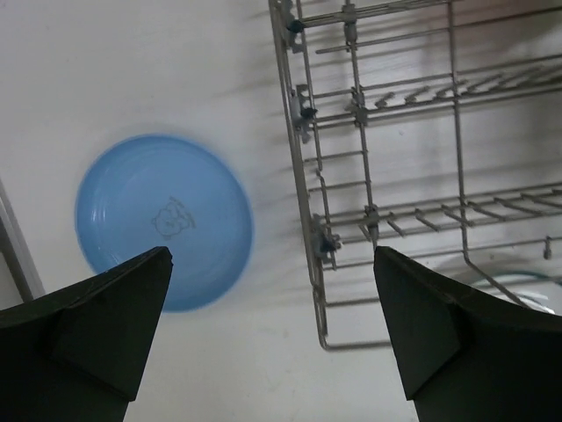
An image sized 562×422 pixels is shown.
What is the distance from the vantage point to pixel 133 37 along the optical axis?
1.163 ft

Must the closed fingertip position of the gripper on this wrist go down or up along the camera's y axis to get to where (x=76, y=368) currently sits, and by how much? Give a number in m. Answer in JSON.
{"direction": "down", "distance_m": 0.021}

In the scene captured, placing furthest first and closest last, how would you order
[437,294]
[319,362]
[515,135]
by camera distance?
[319,362] > [515,135] > [437,294]

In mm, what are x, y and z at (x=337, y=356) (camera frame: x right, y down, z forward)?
(66, 172, 420)

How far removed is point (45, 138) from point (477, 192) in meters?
0.483

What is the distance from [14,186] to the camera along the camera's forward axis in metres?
0.398

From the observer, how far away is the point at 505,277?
14.20 inches

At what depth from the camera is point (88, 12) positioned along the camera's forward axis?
35.2 centimetres

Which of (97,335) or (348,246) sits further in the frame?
(348,246)

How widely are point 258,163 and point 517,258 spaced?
29.9 cm

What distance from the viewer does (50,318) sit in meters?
0.074

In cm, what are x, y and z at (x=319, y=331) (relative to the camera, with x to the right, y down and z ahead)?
(4.3, 13.9, 41.5)

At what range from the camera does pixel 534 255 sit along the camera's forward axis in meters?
0.370

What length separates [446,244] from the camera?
0.384 meters

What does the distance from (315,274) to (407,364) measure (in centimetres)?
28.8

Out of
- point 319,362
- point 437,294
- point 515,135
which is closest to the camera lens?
point 437,294

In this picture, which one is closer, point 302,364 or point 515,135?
point 515,135

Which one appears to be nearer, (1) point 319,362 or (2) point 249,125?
(2) point 249,125

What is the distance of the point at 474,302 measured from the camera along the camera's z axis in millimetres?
82

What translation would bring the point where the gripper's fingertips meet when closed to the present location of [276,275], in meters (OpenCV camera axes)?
(-0.003, 0.054, 0.254)

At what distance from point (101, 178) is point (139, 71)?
0.124 metres

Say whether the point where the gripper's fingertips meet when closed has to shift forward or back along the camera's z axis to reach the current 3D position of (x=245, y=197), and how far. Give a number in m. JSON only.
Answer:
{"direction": "forward", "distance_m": 0.231}

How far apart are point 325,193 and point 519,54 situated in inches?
9.19

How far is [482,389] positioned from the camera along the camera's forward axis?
69mm

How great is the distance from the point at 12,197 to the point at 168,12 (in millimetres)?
279

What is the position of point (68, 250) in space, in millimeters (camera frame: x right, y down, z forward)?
(-259, 41, 411)

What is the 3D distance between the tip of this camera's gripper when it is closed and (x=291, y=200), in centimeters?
23.8
